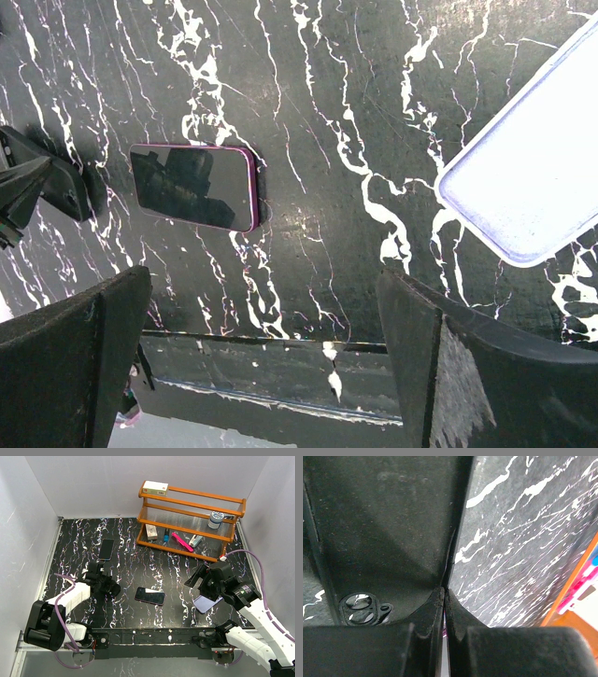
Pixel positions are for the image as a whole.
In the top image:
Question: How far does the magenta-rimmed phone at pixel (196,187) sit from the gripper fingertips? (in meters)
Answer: 0.226 metres

